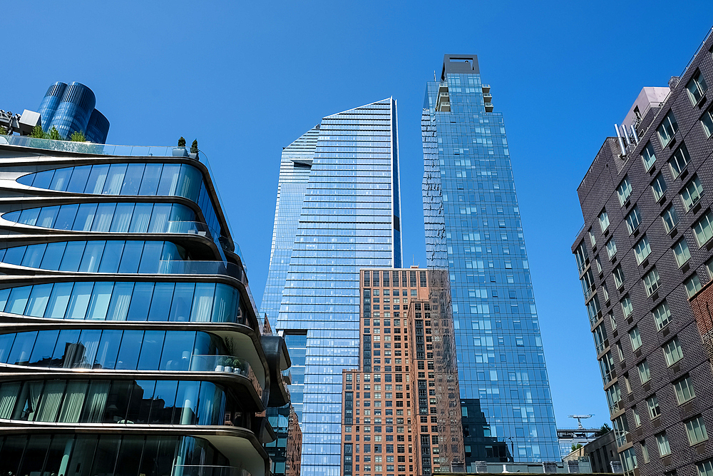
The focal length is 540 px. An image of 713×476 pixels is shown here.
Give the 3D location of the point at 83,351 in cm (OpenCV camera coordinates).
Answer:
(-1568, 650, 3120)

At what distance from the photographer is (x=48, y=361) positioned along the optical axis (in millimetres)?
30844

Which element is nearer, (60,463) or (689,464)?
(60,463)

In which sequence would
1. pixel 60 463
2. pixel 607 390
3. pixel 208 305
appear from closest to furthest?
pixel 60 463 → pixel 208 305 → pixel 607 390

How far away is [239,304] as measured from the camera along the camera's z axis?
36.6 meters

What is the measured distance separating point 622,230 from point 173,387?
120 feet

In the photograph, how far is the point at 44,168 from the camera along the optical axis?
37875mm

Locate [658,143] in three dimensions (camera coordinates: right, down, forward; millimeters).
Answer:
(22131, -6898, 39875)

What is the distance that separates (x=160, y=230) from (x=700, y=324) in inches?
1385

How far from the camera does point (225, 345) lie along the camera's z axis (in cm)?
3497

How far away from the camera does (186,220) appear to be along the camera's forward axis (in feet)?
121

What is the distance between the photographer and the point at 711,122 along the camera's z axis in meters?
33.7

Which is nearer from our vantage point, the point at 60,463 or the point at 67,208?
the point at 60,463

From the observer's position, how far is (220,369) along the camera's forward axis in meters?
31.9

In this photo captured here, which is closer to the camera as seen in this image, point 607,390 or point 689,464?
point 689,464

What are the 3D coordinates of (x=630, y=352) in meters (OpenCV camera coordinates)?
(22.16, 9.28, 43.97)

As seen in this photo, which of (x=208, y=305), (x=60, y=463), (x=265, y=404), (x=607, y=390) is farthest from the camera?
(x=607, y=390)

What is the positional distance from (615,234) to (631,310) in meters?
6.59

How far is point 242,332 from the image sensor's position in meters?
33.9

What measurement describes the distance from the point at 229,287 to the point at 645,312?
30876 millimetres

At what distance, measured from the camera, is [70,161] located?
37688 mm

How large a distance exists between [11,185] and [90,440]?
1897 centimetres

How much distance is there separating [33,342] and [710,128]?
140 feet
